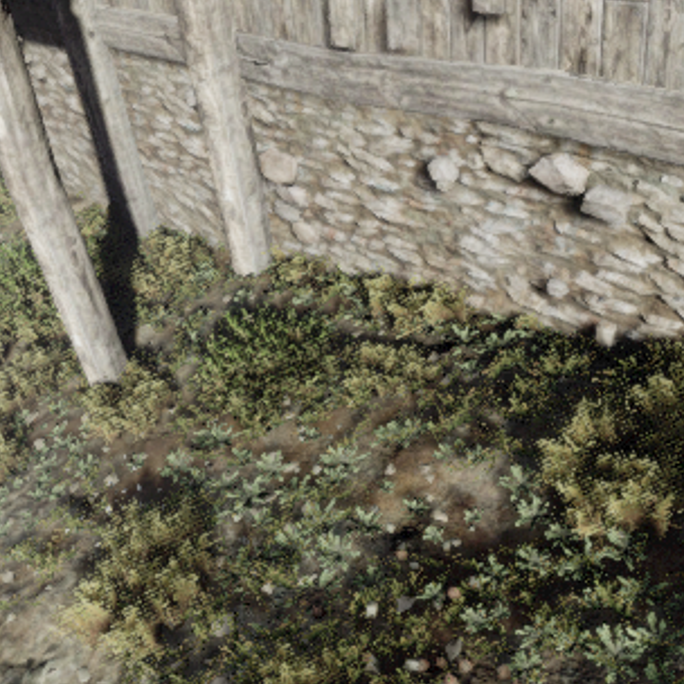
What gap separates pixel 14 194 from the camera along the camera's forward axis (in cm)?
536

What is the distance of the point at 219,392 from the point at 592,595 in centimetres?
333

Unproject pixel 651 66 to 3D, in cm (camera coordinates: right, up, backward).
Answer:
(167, 154, -420)

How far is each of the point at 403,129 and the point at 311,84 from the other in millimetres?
898

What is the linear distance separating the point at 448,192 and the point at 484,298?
96 cm

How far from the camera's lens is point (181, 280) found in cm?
793

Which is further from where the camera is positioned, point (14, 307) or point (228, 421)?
point (14, 307)

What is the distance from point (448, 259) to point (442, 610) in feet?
9.42

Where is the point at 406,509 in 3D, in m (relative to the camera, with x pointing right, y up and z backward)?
(0.38, -1.08, -4.96)

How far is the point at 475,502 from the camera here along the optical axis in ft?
15.8

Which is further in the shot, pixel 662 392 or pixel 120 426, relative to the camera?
pixel 120 426

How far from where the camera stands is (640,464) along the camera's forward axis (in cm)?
439

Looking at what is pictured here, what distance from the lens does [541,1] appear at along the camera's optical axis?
14.2 ft

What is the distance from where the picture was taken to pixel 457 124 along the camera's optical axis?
17.2 feet

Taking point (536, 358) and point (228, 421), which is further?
point (228, 421)

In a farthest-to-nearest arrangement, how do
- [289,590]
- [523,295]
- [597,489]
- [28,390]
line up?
1. [28,390]
2. [523,295]
3. [289,590]
4. [597,489]

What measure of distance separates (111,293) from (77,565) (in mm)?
3871

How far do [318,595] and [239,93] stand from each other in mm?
4273

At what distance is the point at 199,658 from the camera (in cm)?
447

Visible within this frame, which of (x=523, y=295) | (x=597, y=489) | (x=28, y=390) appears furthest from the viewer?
(x=28, y=390)

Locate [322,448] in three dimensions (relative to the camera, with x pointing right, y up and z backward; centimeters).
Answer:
(-18, -77, -542)

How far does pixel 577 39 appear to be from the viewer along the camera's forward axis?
14.3 ft

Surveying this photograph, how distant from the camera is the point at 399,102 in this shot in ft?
17.6
